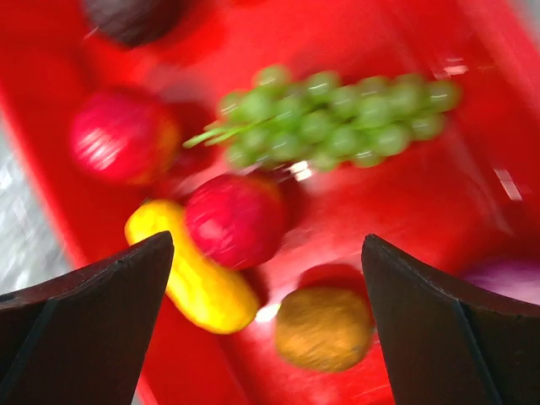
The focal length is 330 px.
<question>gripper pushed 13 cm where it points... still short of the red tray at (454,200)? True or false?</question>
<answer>false</answer>
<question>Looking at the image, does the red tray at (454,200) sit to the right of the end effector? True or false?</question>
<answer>true</answer>
